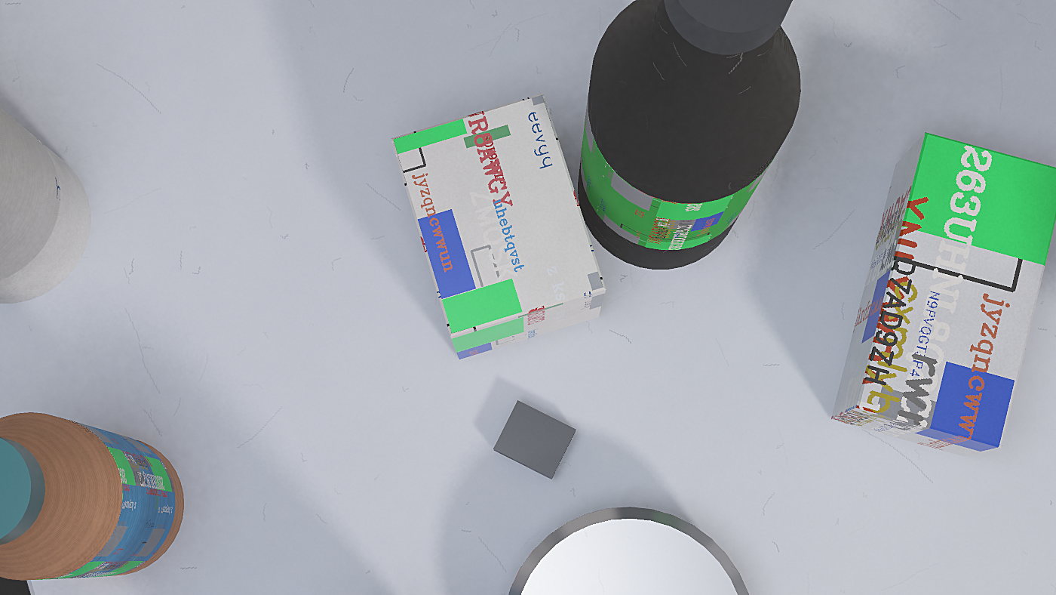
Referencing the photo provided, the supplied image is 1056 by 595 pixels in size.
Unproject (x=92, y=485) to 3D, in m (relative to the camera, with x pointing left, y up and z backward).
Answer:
(0.126, -0.054, -0.481)

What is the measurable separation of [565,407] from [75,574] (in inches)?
7.13

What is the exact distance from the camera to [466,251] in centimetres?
53.9

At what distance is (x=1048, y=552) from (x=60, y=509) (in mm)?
340

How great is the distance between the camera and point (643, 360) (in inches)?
23.58

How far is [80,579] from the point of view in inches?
23.14

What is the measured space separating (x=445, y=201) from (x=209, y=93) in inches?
4.92

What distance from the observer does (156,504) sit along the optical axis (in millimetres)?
548

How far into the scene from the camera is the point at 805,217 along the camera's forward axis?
0.607 meters

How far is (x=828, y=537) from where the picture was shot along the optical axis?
1.933 ft

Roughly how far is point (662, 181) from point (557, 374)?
0.477 feet

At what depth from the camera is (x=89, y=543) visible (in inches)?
19.07

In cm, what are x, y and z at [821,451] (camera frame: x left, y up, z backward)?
(-10.5, -5.5, -59.4)

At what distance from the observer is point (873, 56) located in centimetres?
61.6

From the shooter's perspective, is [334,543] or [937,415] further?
[334,543]

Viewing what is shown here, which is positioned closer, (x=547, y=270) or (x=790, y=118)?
(x=790, y=118)

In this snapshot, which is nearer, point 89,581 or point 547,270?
point 547,270
